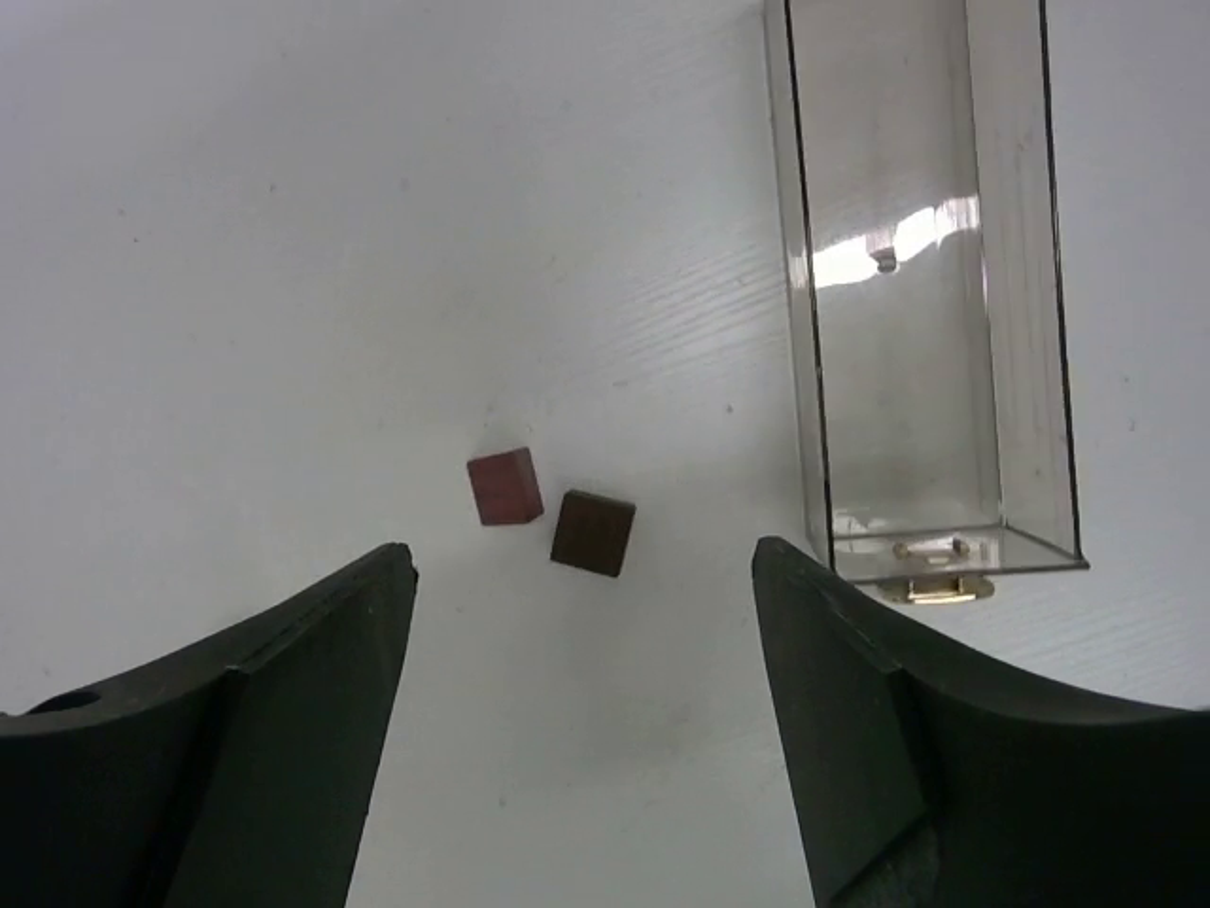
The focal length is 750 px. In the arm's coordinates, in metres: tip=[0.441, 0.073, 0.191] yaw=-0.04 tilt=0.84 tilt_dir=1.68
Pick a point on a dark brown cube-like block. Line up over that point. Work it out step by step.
Dark brown cube-like block: at (594, 524)
Going straight down, the gripper lands at: (661, 488)
Offset right in the picture ≈ -0.025 m
Offset up in the picture ≈ -0.014 m
Picture right, in the arm's axes = (cos(yaw), sin(yaw)) = (cos(-0.04), sin(-0.04)) = (0.999, -0.040)
Picture up, in the arm's axes = (-sin(yaw), cos(yaw)) = (0.040, 0.999)
Move = offset right * picture right + offset up * picture up = -0.025 * (0.999, -0.040) + (-0.014) * (0.040, 0.999) = (-0.026, -0.013) m
Target = tip + move = (0.441, 0.073) + (-0.026, -0.013) = (0.415, 0.060) m
Length of the move = sqrt((-0.026)^2 + (-0.013)^2) = 0.029 m
Lined up before moving (within 0.02 m)? 0.029 >= 0.02, so no
